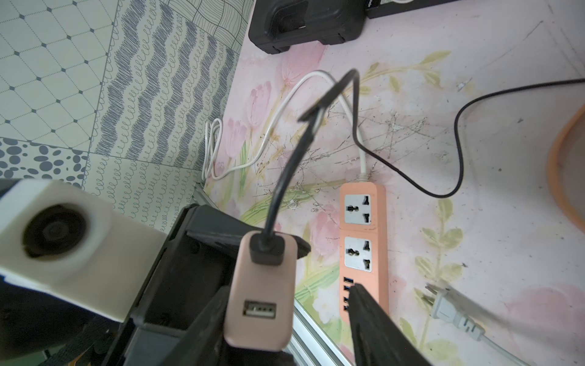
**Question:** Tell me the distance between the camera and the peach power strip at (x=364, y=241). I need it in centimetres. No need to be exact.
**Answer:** 25 centimetres

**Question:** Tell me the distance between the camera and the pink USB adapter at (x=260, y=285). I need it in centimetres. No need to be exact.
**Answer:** 8 centimetres

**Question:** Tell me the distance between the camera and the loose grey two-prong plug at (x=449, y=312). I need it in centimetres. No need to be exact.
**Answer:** 19 centimetres

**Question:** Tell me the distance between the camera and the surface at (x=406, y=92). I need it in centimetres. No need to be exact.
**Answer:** 26 centimetres

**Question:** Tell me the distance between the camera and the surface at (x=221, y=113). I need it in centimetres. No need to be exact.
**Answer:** 64 centimetres

